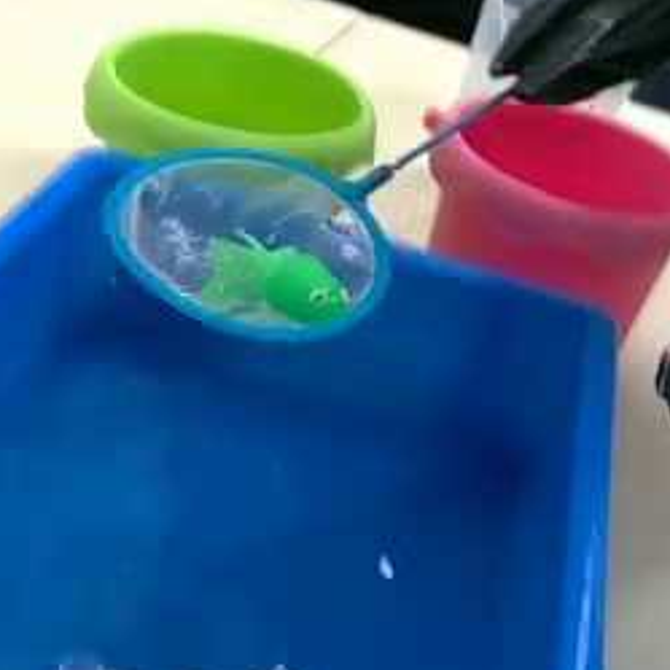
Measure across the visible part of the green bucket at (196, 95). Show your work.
True size ≈ 12.4 cm
Edges: (86, 86), (373, 110)
Size in pixels = √((373 - 86)² + (110 - 86)²) = 288 px
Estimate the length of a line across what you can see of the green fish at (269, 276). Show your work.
True size ≈ 3.5 cm
Edges: (215, 269), (340, 286)
Size in pixels = √((340 - 215)² + (286 - 269)²) = 126 px
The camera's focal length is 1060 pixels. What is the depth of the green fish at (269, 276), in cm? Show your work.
Depth = focal length × true size / size in pixels = 1060 × 3.5 / 126 = 29.4 cm
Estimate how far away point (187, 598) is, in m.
0.303
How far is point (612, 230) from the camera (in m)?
0.354
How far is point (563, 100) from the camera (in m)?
0.349
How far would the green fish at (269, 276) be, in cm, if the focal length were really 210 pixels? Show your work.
Depth = focal length × true size / size in pixels = 210 × 3.5 / 126 = 5.8 cm
